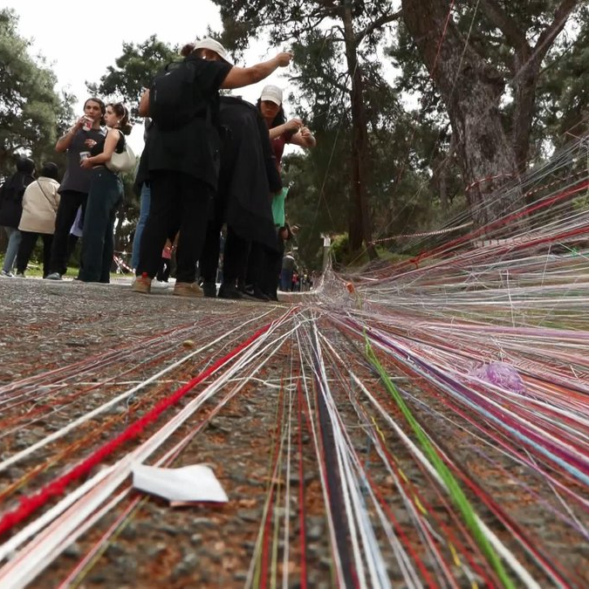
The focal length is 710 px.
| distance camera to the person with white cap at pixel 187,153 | 187.1 in. |
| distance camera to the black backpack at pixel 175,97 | 184.9 in. |
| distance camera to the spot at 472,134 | 272.9 in. |
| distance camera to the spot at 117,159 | 242.9 in. |
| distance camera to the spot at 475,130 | 272.9 in. |
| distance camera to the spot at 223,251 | 240.1 in. |
